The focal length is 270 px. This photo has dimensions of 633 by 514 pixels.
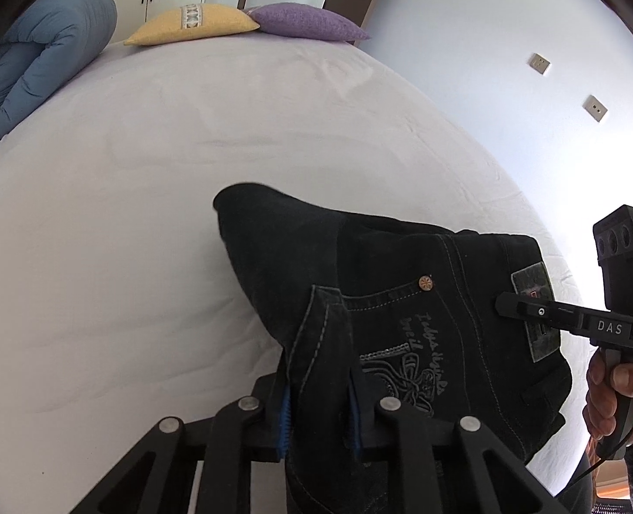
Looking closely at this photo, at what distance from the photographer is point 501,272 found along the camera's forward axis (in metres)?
0.164

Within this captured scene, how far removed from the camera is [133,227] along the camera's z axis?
0.641 feet

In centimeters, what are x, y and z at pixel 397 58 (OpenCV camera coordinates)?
(63.4, -158.3, 160.2)

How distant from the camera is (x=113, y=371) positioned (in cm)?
13.5

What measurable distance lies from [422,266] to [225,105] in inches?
13.49

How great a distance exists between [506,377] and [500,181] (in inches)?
15.74

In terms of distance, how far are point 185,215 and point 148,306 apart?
0.290 ft

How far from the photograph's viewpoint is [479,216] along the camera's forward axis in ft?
1.027

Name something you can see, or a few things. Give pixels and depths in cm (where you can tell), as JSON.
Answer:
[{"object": "rolled blue duvet", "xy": [26, 65]}, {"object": "yellow pillow", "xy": [196, 24]}, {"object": "purple pillow", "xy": [309, 21]}, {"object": "black jeans", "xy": [373, 278]}, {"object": "white bed", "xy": [143, 199], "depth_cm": 21.3}]

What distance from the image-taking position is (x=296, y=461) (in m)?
0.081

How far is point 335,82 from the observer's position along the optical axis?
0.452 meters

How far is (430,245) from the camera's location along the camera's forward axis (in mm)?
175

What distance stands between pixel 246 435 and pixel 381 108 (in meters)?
0.506

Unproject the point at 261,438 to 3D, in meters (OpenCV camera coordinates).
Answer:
(-0.015, 0.050, 0.060)

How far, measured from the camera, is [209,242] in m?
0.207

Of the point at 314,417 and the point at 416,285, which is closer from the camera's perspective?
the point at 314,417

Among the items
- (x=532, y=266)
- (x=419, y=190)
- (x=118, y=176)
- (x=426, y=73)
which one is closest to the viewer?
(x=532, y=266)

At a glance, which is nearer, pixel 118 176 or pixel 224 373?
pixel 224 373
